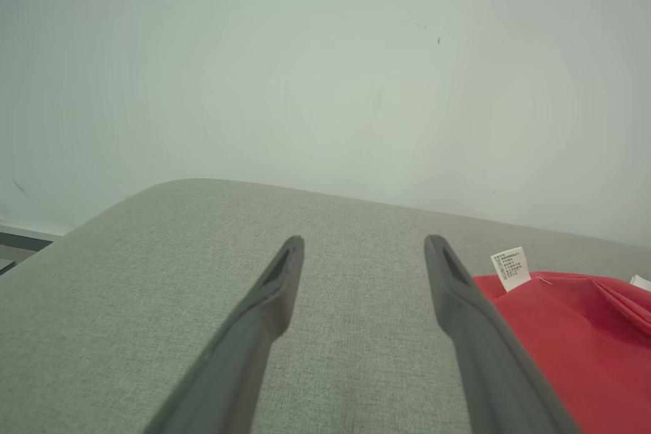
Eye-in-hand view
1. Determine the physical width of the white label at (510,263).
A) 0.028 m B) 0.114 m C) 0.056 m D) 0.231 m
A) 0.028 m
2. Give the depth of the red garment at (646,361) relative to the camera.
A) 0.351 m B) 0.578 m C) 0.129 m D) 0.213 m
D) 0.213 m
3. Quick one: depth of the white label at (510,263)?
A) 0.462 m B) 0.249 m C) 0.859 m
B) 0.249 m
